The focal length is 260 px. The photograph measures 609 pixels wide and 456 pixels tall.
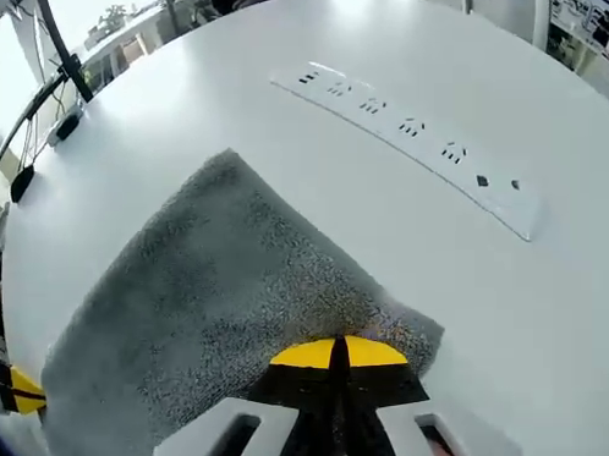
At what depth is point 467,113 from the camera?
200 millimetres

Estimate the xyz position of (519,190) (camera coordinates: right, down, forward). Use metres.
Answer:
(0.171, -0.030, 0.153)

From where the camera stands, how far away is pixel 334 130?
0.666 ft

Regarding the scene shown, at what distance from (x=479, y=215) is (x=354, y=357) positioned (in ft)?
0.436

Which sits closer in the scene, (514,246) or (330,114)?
(514,246)

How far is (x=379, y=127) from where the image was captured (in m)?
0.199

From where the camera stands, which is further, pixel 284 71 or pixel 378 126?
pixel 284 71

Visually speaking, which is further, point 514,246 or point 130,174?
point 130,174

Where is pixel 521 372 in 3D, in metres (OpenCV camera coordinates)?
(0.127, 0.090, 0.096)

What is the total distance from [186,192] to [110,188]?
151 mm

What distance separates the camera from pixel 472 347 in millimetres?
112

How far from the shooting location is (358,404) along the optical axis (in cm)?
6.1

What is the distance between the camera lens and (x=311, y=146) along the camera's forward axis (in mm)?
197

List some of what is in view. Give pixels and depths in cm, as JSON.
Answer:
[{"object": "white power strip", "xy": [416, 139], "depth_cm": 18.8}]

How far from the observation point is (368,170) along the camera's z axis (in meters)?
0.179

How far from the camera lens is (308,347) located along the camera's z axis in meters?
0.097

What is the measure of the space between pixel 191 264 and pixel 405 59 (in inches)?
12.82

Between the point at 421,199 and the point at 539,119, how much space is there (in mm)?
232
